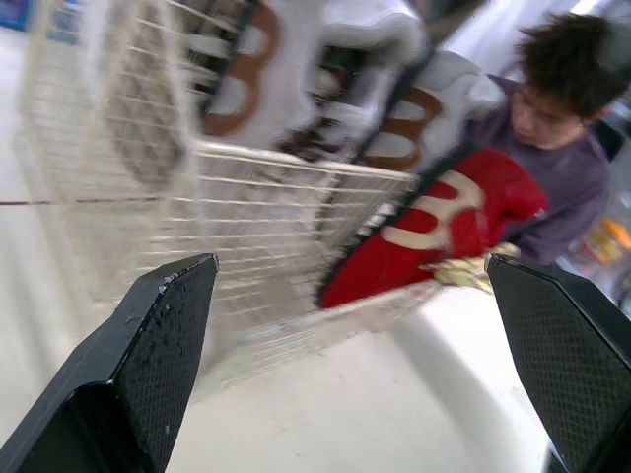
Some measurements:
checking depth order, the red shoe at (490, 192) or pixel (383, 341) nearer the camera?
Answer: Comparing the red shoe at (490, 192) with pixel (383, 341), the nearer to the camera is the red shoe at (490, 192).
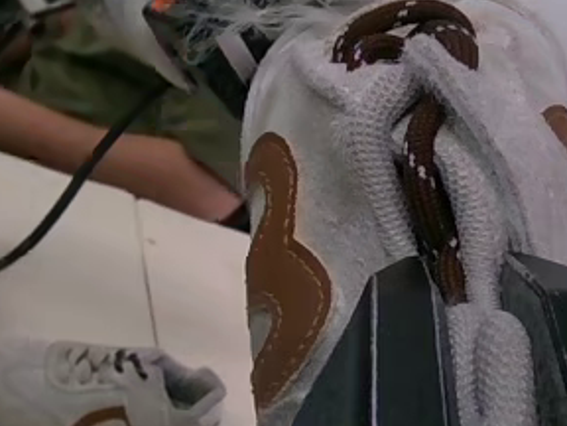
checking depth order, the person at (75, 119) or pixel (280, 312) nearer the camera?
Answer: Comparing the person at (75, 119) with pixel (280, 312), the nearer to the camera is pixel (280, 312).
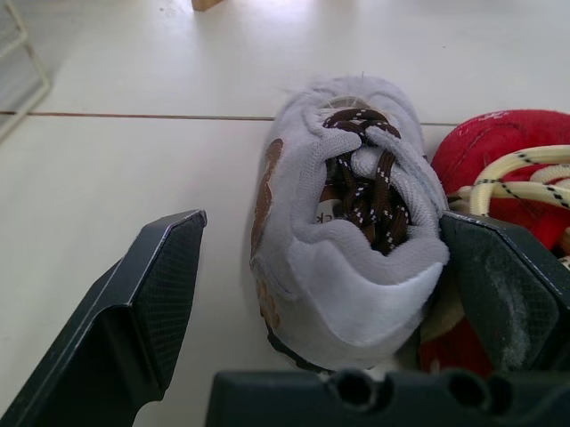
checking depth order, pixel (478, 207) or pixel (156, 260) nearer the camera?
Answer: Comparing pixel (478, 207) with pixel (156, 260), the nearer to the camera is pixel (156, 260).
